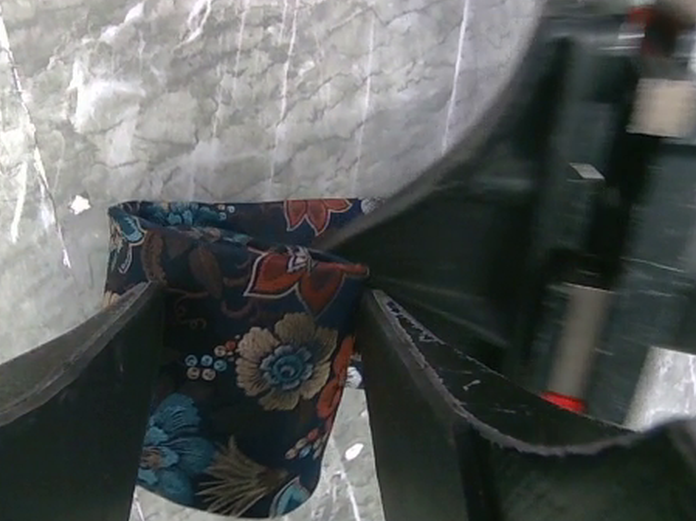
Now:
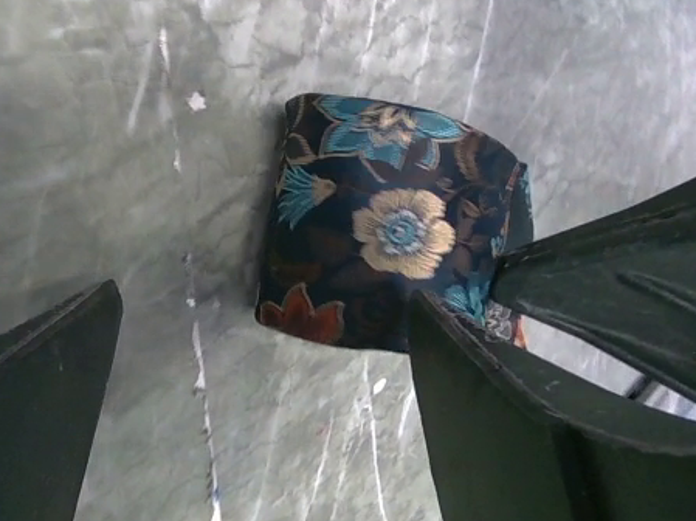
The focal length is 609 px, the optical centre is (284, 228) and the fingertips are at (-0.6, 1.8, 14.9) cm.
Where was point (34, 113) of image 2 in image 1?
out of view
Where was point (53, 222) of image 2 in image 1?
out of view
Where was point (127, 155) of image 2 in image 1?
[14, 260]
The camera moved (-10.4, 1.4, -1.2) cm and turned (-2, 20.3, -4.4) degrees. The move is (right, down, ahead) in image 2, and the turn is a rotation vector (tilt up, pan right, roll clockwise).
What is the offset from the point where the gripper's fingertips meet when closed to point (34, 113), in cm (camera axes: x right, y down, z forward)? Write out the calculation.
Same point in image 1: out of view, so can't triangulate
Estimated depth ≈ 14.3 cm
Right of the camera = (x - centre x) * depth / focal length = (34 - 284) * 14.3 / 609 = -5.9 cm
Down from the camera = (y - centre y) * depth / focal length = (113 - 228) * 14.3 / 609 = -2.7 cm
Offset = (right, down, depth) - fingertips = (-5.9, -2.7, 14.3) - (-0.6, 1.8, 14.9) = (-5.3, -4.5, -0.6) cm
Between the fingers? no
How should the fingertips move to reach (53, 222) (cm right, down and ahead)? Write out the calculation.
Same point in image 1: out of view, so can't triangulate
Estimated depth ≈ 15.0 cm
Right of the camera = (x - centre x) * depth / focal length = (53 - 284) * 15.0 / 609 = -5.7 cm
Down from the camera = (y - centre y) * depth / focal length = (222 - 228) * 15.0 / 609 = -0.1 cm
Offset = (right, down, depth) - fingertips = (-5.7, -0.1, 15.0) - (-0.6, 1.8, 14.9) = (-5.1, -1.9, 0.1) cm
Between the fingers? no
